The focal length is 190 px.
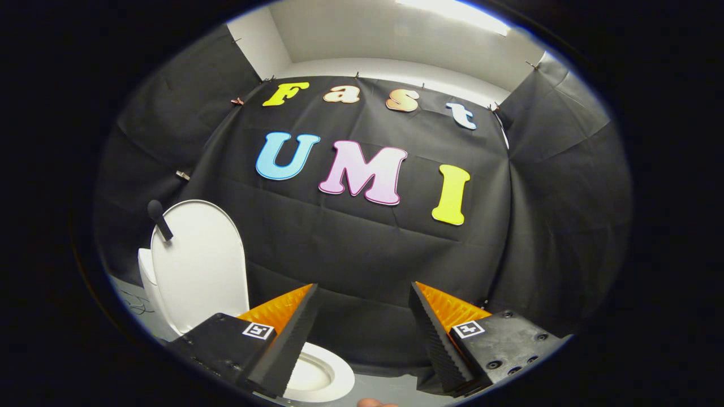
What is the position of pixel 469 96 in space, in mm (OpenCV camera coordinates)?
(877, -1126, 1110)

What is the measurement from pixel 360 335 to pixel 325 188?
747 mm

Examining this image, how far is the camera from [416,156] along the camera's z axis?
842mm

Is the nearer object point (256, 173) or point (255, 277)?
point (255, 277)

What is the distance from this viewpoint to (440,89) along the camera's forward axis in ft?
3.61

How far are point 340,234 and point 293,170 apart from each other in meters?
0.42

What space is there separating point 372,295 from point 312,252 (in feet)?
1.02

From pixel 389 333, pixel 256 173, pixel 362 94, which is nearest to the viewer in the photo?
pixel 389 333

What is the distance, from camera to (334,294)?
66.2 centimetres

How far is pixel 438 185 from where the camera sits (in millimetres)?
799

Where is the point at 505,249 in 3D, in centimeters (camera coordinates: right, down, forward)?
(69.4, 22.2, 72.3)

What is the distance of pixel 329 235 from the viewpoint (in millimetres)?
730

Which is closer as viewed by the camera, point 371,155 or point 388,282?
point 388,282

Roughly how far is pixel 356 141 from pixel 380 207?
0.41 meters

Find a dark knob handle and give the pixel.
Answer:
(159,219)

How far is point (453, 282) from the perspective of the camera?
0.68 meters

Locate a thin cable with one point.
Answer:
[137, 308]

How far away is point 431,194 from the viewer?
785 mm

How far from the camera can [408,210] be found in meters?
0.76
